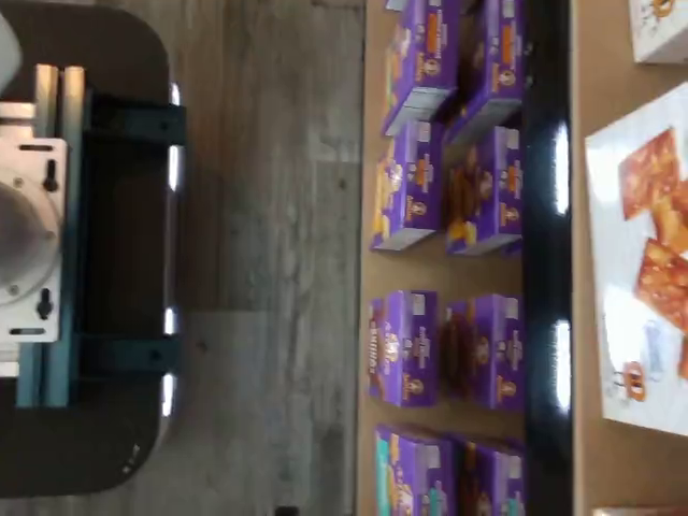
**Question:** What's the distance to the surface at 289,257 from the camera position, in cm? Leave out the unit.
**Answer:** 104.0

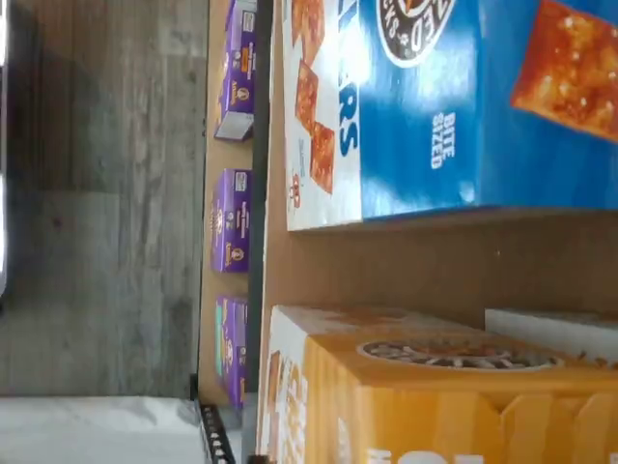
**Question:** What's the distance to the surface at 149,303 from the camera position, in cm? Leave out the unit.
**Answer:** 101.2

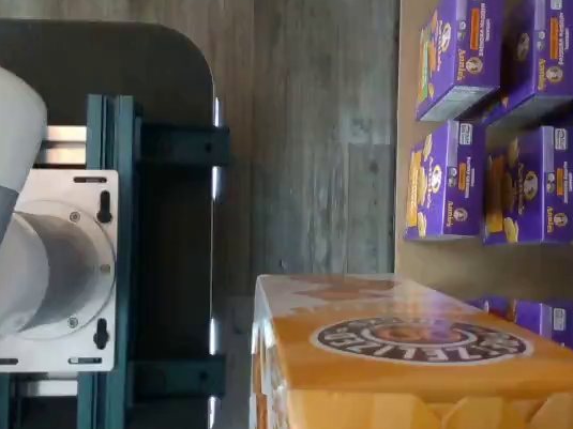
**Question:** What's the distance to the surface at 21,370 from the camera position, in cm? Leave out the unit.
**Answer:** 60.6

